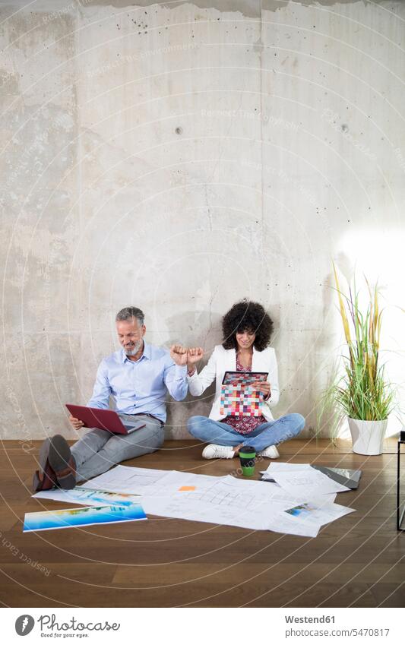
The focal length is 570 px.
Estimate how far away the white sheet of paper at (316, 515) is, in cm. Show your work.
Edge pixels: (285, 512), (354, 510)
Actual span ≈ 28.3 cm
Apparent span = √((354 - 285)² + (512 - 510)²) = 69 px
Depth = focal length · actual span / apparent span = 570 · 28.3 / 69 = 233.8 cm
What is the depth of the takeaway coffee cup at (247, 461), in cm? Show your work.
Edge pixels: (247, 446), (247, 476)
Actual span ≈ 15.3 cm
Apparent span = 476 - 446 = 30 px
Depth = focal length · actual span / apparent span = 570 · 15.3 / 30 = 290.7 cm
